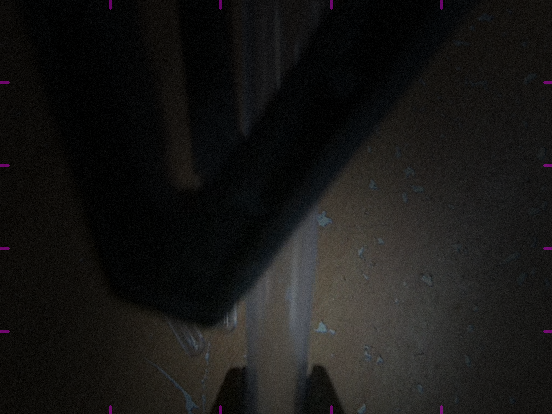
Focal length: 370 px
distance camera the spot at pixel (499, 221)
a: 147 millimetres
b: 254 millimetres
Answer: b
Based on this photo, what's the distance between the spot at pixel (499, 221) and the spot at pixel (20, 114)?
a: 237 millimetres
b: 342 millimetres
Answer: b
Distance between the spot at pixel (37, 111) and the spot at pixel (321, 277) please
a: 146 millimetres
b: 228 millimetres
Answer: b
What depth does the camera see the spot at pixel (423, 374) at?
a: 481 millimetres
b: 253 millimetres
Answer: b
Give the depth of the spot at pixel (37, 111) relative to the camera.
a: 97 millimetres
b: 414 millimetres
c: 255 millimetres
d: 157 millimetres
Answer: c
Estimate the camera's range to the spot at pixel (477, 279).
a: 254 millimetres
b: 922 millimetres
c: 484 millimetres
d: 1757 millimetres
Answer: a
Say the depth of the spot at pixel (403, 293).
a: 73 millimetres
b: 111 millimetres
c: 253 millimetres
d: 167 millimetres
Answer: c
